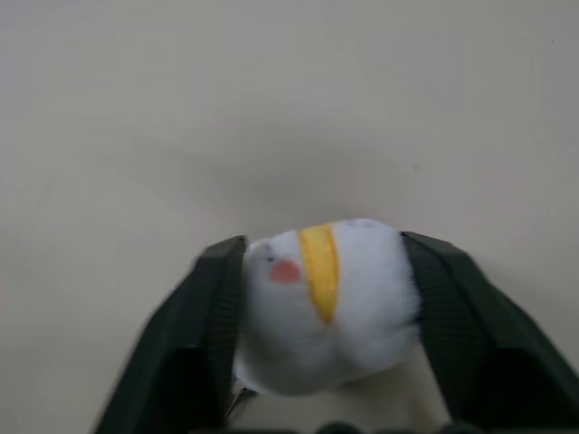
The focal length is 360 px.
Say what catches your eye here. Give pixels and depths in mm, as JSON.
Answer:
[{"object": "white-yellow zipper charm", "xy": [326, 303], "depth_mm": 82}]

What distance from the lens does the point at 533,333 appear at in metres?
0.064

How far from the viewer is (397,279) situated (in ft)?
0.278

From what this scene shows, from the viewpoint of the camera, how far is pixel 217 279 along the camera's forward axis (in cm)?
7.1

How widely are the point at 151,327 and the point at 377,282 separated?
0.165 ft

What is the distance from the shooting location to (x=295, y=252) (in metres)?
0.088

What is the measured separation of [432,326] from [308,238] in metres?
0.035

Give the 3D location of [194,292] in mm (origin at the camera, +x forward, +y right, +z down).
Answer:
(70, -18, 15)

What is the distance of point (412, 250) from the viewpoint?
0.290 ft

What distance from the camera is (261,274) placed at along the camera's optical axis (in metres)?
0.085

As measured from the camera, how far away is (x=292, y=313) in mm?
81

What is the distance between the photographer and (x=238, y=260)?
0.085 metres

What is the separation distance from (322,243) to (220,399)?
4.1cm

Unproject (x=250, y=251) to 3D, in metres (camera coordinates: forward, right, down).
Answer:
(0.092, -0.009, 0.009)

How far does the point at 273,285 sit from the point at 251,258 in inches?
0.39
